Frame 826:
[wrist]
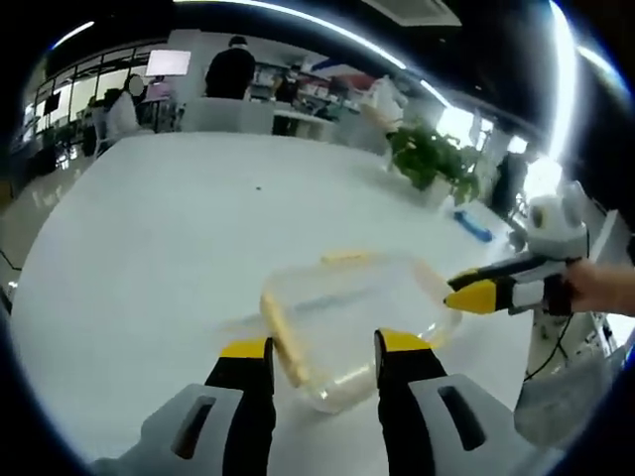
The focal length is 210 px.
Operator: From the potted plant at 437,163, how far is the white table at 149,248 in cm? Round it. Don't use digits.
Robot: Seventy-two centimetres.
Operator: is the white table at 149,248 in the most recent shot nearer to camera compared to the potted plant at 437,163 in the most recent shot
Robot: Yes.
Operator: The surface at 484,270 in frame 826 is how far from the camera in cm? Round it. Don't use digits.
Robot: Eighteen centimetres.
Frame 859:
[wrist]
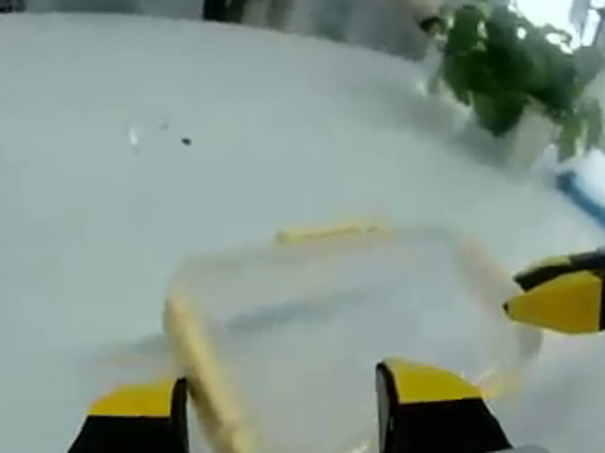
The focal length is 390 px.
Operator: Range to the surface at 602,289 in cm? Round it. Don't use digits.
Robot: Fourteen centimetres.
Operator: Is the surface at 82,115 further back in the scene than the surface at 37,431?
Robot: Yes.
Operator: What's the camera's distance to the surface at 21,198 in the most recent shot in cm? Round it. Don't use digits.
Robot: Twenty-four centimetres.
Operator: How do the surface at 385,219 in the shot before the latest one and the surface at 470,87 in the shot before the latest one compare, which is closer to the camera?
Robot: The surface at 385,219 in the shot before the latest one.
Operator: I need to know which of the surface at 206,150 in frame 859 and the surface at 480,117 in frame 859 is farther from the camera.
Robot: The surface at 480,117 in frame 859.
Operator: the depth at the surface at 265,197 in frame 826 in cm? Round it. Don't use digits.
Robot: Forty-one centimetres.
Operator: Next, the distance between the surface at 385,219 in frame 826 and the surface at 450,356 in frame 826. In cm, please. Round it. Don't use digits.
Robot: Thirty-four centimetres.
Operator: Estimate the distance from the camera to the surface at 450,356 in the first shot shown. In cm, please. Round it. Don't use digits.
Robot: Twenty centimetres.
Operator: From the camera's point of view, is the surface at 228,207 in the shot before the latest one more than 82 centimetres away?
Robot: No.
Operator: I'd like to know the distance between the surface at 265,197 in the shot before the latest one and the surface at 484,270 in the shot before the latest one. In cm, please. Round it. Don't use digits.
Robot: Thirty-nine centimetres.
